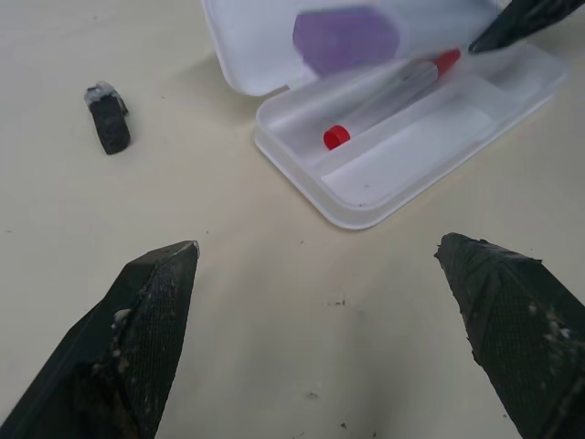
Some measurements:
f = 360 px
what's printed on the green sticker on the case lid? the sticker is purple, not green
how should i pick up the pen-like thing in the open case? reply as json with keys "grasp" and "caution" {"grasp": "pinch it across the middle of the barrel", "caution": "avoid bumping the sides of the case"}
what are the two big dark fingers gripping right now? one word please nothing
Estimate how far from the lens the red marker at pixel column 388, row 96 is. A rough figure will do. 0.23 m
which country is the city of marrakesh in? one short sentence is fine marrakesh is in morocco.
